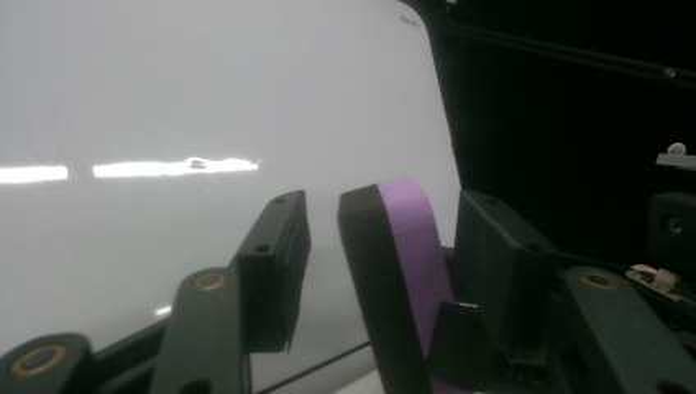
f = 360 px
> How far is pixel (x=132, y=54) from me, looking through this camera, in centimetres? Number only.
18.0
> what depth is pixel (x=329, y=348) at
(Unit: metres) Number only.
0.221
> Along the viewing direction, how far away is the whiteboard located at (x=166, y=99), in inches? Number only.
7.3
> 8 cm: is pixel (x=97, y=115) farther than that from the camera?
yes
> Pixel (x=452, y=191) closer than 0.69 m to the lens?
yes
